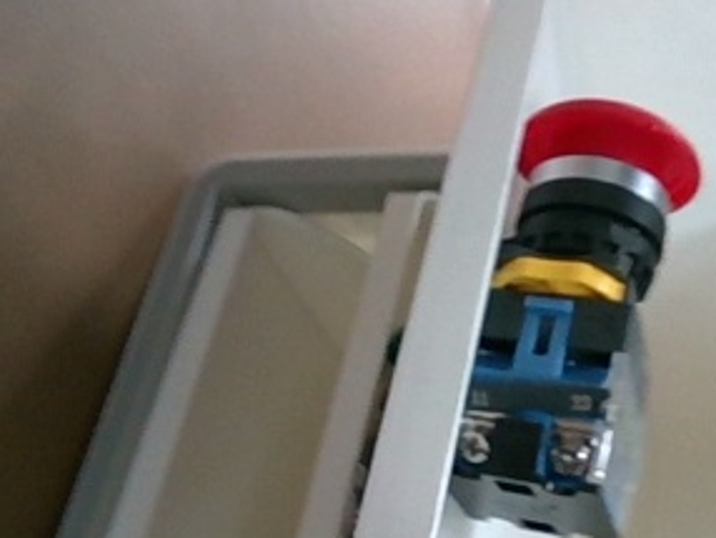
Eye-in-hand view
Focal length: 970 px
So is the button at (577, 324) further from the camera than 200 mm, would you say? Write 1 for yes and 0 for no.

0

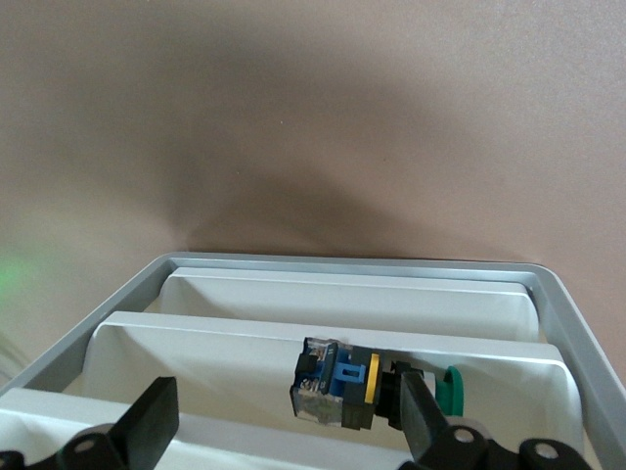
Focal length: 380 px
So is the drawer at (196, 328) further from the camera than 100 mm, would you say? Write 1 for yes and 0 for no.

1

